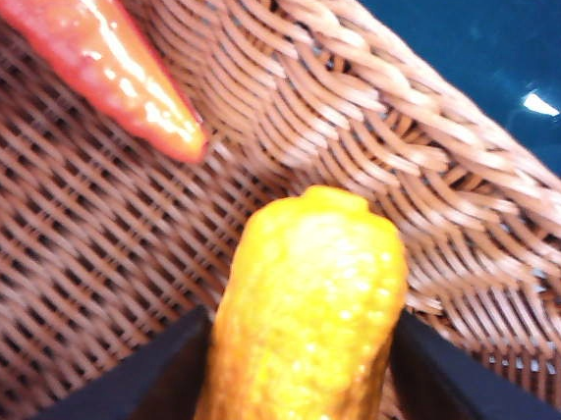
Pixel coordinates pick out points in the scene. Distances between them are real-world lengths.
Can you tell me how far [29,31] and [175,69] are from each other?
3.9 centimetres

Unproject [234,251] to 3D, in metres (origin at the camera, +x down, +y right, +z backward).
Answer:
(0.013, -0.015, -0.144)

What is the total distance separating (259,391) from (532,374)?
0.278ft

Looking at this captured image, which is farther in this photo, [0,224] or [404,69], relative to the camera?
[0,224]

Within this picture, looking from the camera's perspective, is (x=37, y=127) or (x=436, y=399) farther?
(x=37, y=127)

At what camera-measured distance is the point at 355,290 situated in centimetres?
9.7

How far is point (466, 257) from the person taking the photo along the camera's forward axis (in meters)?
0.122

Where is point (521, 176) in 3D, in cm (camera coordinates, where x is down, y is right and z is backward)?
(-0.8, 5.6, -10.2)

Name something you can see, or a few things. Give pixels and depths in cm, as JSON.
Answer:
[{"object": "bumpy yellow-orange corn cob", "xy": [305, 316], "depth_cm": 9.6}]

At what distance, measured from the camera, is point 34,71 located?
144 millimetres

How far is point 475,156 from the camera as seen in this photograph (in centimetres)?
10.2

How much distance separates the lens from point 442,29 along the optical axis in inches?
6.55

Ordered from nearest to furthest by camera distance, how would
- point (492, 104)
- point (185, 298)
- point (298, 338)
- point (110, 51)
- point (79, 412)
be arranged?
point (79, 412) < point (298, 338) < point (110, 51) < point (185, 298) < point (492, 104)

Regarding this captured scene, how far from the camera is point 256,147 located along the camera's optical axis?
0.142m

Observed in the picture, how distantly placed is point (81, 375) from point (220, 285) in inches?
1.94

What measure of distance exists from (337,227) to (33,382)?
10.5 centimetres

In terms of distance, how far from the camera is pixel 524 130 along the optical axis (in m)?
0.166

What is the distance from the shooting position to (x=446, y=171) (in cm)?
10.9
